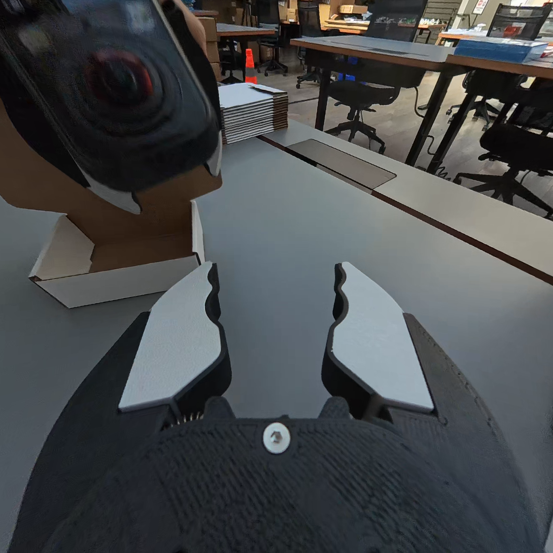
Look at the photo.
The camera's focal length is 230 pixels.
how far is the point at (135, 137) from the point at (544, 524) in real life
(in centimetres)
32.2cm.
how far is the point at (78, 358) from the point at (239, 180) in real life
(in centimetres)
37.4cm.
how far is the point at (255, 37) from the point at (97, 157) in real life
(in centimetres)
369.7cm.
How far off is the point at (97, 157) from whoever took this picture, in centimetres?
6.5cm.
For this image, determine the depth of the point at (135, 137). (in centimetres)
6.5cm.
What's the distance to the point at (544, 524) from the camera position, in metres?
0.161m.
